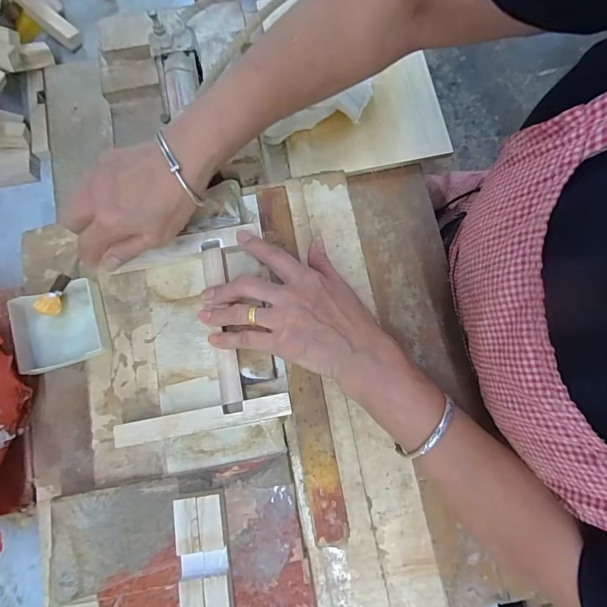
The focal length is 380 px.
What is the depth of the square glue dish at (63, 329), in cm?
35.0
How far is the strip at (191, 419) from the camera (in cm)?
32.1
